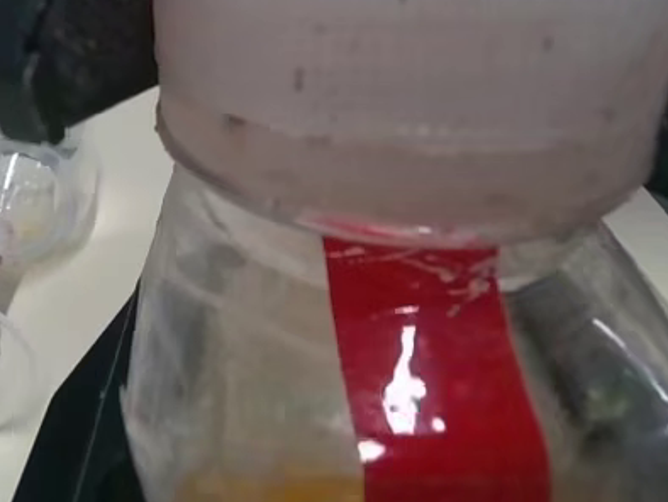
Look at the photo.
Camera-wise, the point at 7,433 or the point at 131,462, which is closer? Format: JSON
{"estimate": "point at 131,462"}
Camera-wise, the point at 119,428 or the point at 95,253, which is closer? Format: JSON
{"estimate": "point at 119,428"}
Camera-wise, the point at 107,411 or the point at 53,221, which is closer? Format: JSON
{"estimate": "point at 107,411"}
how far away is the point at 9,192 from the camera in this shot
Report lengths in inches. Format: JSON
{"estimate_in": 12.6}
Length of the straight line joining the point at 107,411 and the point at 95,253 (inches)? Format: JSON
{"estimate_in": 10.6}
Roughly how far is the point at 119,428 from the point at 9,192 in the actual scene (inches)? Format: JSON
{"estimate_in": 11.7}
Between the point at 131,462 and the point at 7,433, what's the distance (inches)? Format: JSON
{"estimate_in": 8.1}
